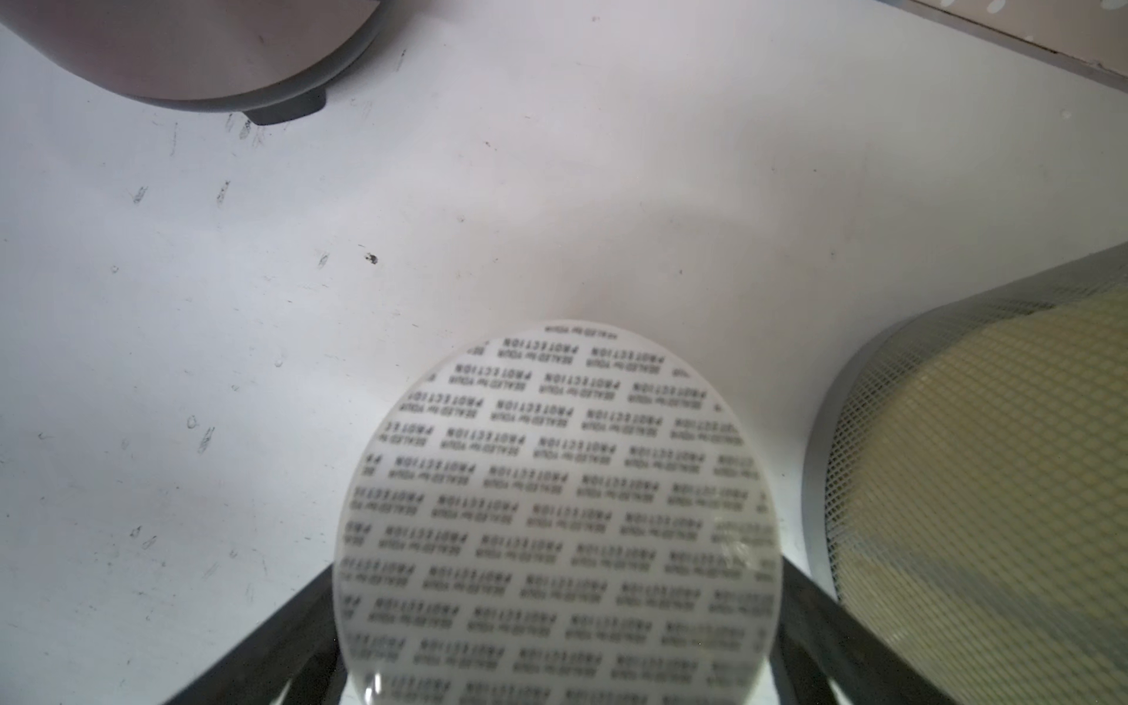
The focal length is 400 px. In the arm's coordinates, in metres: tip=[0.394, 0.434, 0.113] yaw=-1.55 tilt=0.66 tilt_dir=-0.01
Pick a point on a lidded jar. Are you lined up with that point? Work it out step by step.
Lidded jar: pixel (559, 519)
Going straight down, the gripper lands at: (563, 573)
Offset right in the picture ≈ -0.002 m
Offset up in the picture ≈ 0.017 m
Picture right, in the arm's axes = (cos(yaw), sin(yaw)) = (cos(-1.55), sin(-1.55)) = (0.021, -1.000)
Picture up, in the arm's axes = (-sin(yaw), cos(yaw)) = (1.000, 0.021)
Move = offset right × picture right + offset up × picture up = -0.002 × (0.021, -1.000) + 0.017 × (1.000, 0.021) = (0.017, 0.002) m
New position = tip + move = (0.394, 0.434) + (0.017, 0.002) = (0.411, 0.436) m
Length of the move = √(0.017² + 0.002²) = 0.017 m
Lined up (within 0.02 m)? 0.017 < 0.02, so yes
